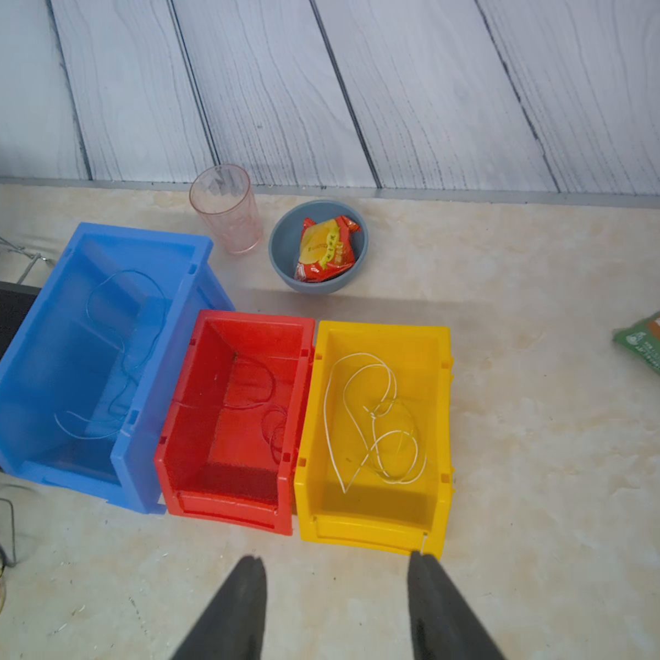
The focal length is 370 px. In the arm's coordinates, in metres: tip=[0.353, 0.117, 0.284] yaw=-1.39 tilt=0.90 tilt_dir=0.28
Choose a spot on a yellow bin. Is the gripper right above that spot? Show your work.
Yellow bin: at (366, 532)
Where the gripper would land: (375, 544)
Error right in the picture ≈ -0.008 m
Error up in the picture ≈ 0.009 m
Picture right, in the arm's axes = (cos(yaw), sin(yaw)) = (cos(-1.39), sin(-1.39)) = (0.180, -0.984)
Picture up, in the arm's axes = (-sin(yaw), cos(yaw)) = (0.984, 0.180)
Move = error right × picture right + error up × picture up = -0.008 × (0.180, -0.984) + 0.009 × (0.984, 0.180) = (0.007, 0.009) m
Goal = tip + move = (0.353, 0.117) + (0.007, 0.009) = (0.360, 0.126) m
Distance to move = √(0.007² + 0.009²) = 0.011 m
Lined up (within 0.02 m)? 0.011 < 0.02, so yes
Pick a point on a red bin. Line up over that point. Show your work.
Red bin: at (228, 508)
Where the gripper would land: (375, 544)
Error right in the picture ≈ -0.129 m
Error up in the picture ≈ 0.026 m
Picture right, in the arm's axes = (cos(yaw), sin(yaw)) = (cos(-1.39), sin(-1.39)) = (0.180, -0.984)
Picture up, in the arm's axes = (-sin(yaw), cos(yaw)) = (0.984, 0.180)
Move = error right × picture right + error up × picture up = -0.129 × (0.180, -0.984) + 0.026 × (0.984, 0.180) = (0.002, 0.132) m
Goal = tip + move = (0.353, 0.117) + (0.002, 0.132) = (0.355, 0.249) m
Distance to move = √(0.002² + 0.132²) = 0.132 m
Lined up to begin with (within 0.02 m)? 0.132 ≥ 0.02, so no
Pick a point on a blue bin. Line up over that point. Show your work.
Blue bin: at (68, 473)
Where the gripper would land: (375, 544)
Error right in the picture ≈ -0.281 m
Error up in the picture ≈ 0.052 m
Picture right, in the arm's axes = (cos(yaw), sin(yaw)) = (cos(-1.39), sin(-1.39)) = (0.180, -0.984)
Picture up, in the arm's axes = (-sin(yaw), cos(yaw)) = (0.984, 0.180)
Move = error right × picture right + error up × picture up = -0.281 × (0.180, -0.984) + 0.052 × (0.984, 0.180) = (0.001, 0.286) m
Goal = tip + move = (0.353, 0.117) + (0.001, 0.286) = (0.354, 0.403) m
Distance to move = √(0.001² + 0.286²) = 0.286 m
Lined up to begin with (within 0.02 m)? 0.286 ≥ 0.02, so no
